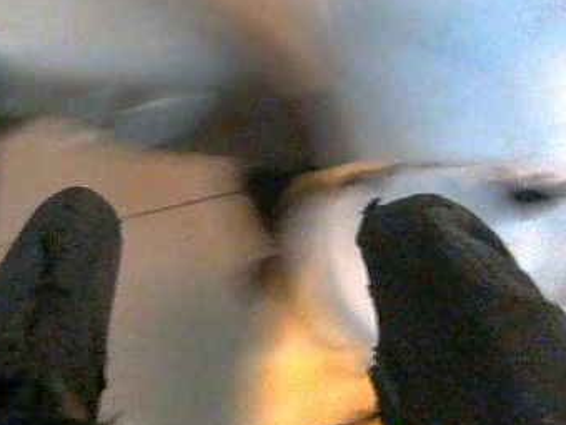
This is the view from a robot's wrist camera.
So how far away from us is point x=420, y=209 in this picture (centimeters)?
Roughly 9.6 cm.
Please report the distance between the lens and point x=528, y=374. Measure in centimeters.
Roughly 6.7 cm.
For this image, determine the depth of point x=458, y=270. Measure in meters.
Roughly 0.079 m.
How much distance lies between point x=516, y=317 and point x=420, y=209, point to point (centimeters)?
Roughly 2.7 cm.
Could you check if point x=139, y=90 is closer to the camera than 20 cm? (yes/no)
No.
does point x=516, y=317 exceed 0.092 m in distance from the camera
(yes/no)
No.
